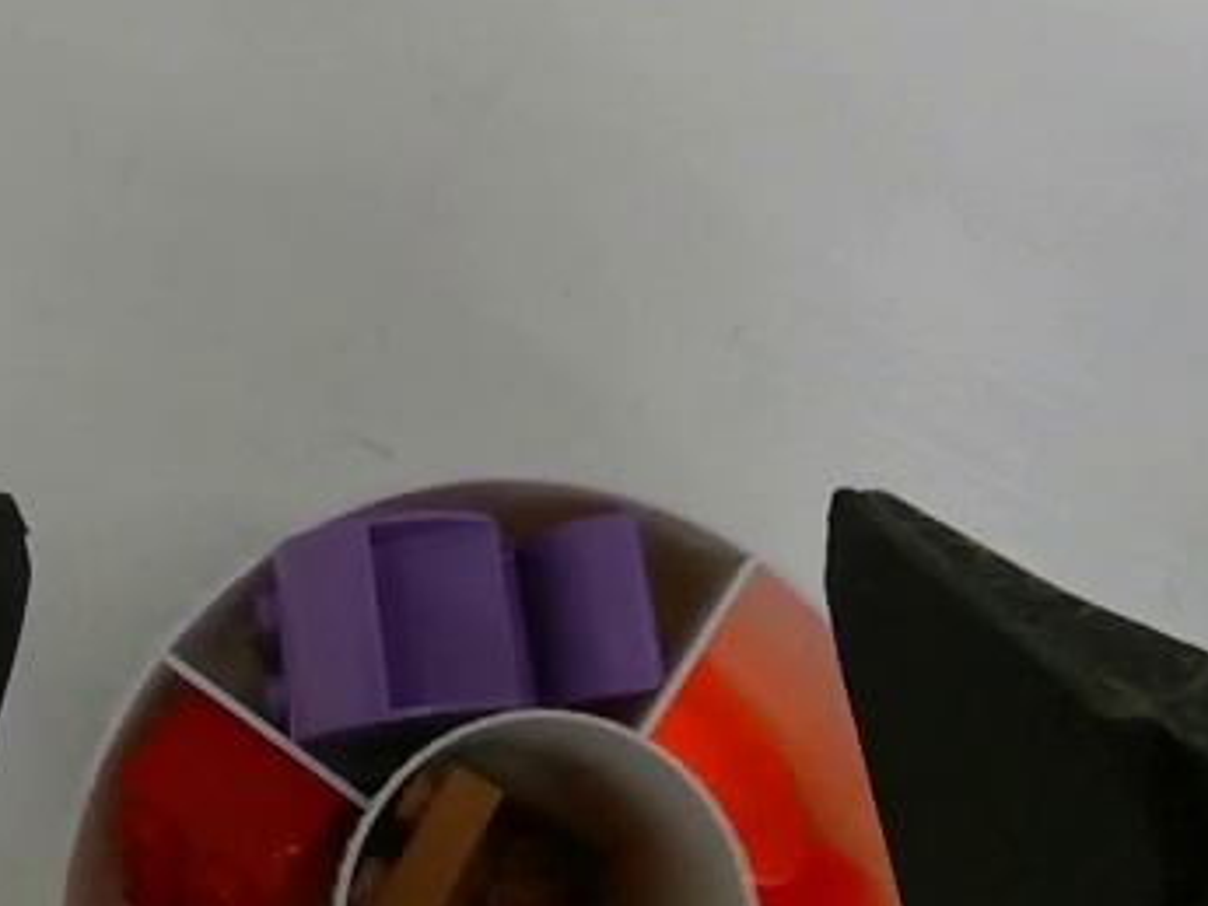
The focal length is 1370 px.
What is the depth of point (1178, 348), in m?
0.366
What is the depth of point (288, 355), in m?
0.341
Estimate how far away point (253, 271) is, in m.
0.347
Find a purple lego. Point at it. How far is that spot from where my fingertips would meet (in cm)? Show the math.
Where the fingertips would meet: at (414, 522), depth ≈ 14.9 cm
Purple lego: at (586, 582), depth ≈ 23.1 cm
Forward = object depth - fingertip depth = 23.1 - 14.9 = 8.2 cm
Right of the fingertips ≈ 2.6 cm
Down from the fingertips ≈ 1.9 cm
Total distance = √(forward² + right² + down²) = √(8.2² + 2.6² + 1.9²) = 8.8 cm
